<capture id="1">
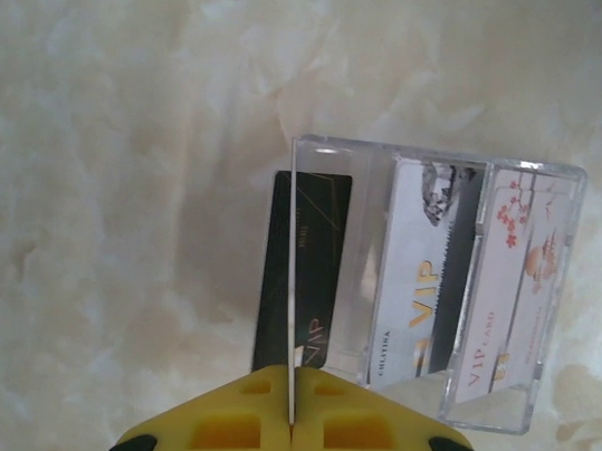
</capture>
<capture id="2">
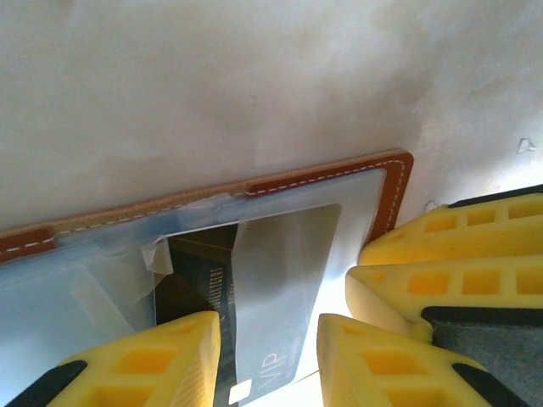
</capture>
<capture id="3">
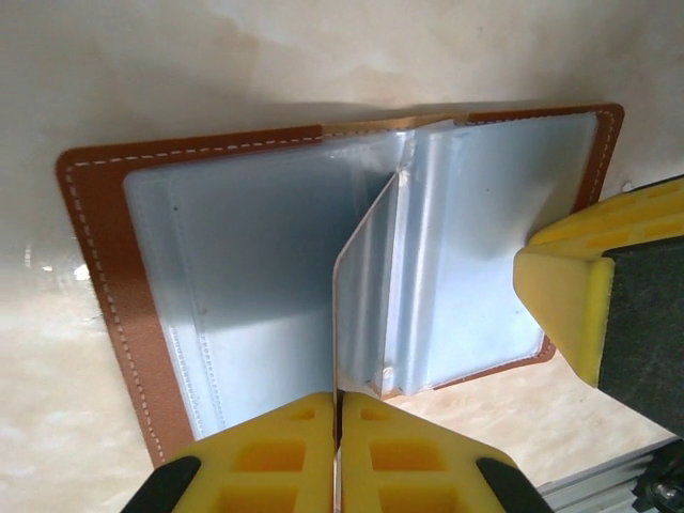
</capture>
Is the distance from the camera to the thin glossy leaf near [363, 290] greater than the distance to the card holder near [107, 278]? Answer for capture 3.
Yes.
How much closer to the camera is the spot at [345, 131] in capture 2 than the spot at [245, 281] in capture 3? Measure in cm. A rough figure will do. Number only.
2
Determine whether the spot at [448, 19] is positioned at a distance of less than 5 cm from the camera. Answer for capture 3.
No.
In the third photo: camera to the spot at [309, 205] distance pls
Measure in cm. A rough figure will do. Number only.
11
